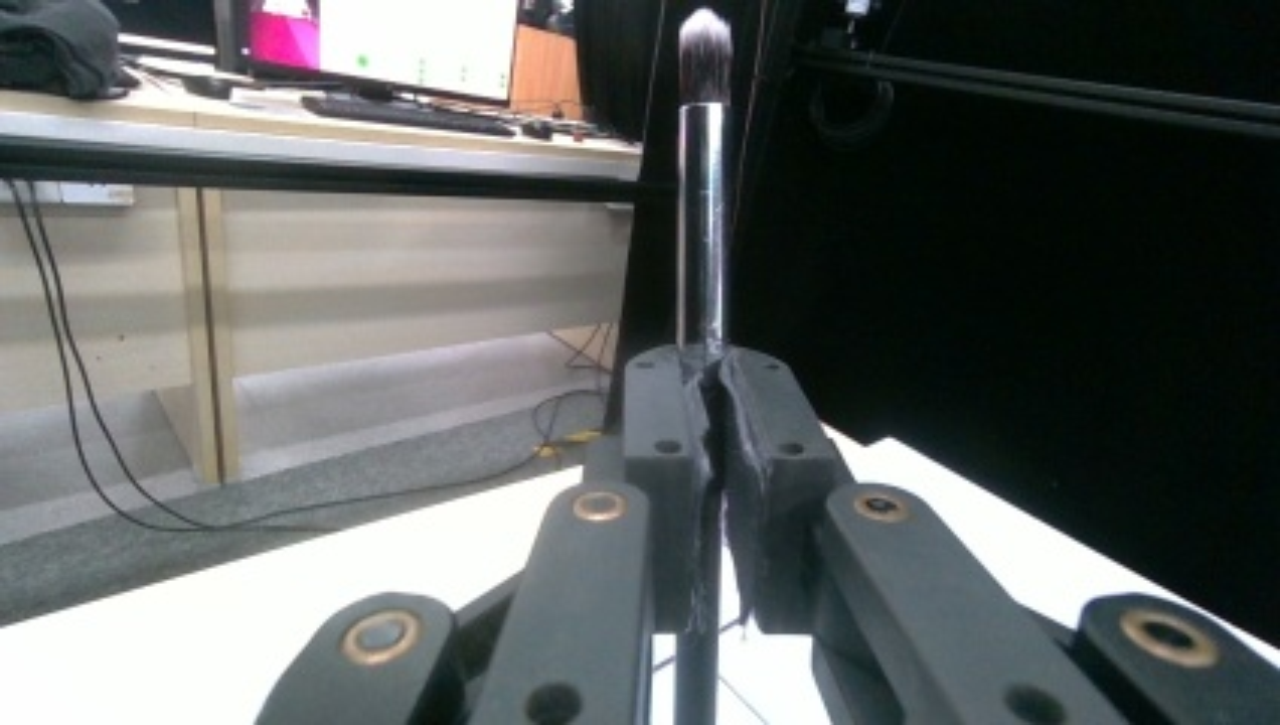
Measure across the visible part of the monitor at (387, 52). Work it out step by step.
Physical size ≈ 59.6 cm
Endpoints: (249, 52), (511, 52)
Size in pixels = 511 - 249 = 262 px
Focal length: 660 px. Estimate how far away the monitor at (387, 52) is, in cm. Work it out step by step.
Distance from the camera = focal length × physical size / size in pixels = 660 × 59.6 / 262 = 150.1 cm
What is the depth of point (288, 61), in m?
1.377
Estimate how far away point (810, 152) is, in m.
1.382
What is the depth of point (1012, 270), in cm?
112.3
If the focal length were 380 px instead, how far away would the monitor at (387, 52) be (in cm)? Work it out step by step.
Distance from the camera = focal length × physical size / size in pixels = 380 × 59.6 / 262 = 86.4 cm
